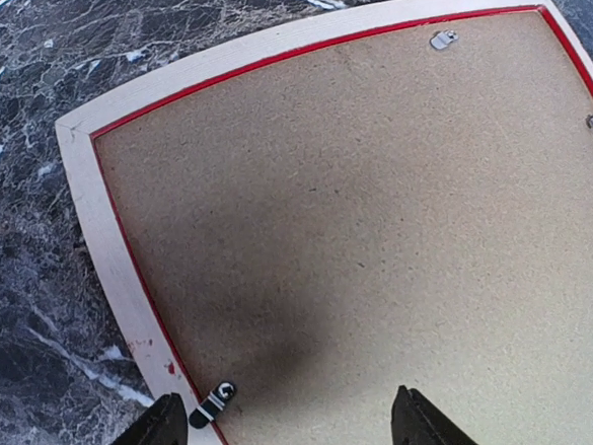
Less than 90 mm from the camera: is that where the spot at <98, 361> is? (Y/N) N
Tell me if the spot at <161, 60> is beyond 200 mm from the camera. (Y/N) N
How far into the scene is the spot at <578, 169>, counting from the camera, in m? 0.16 m
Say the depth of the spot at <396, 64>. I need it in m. 0.15 m
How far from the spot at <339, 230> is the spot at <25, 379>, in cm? 16 cm
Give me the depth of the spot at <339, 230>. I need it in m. 0.14 m
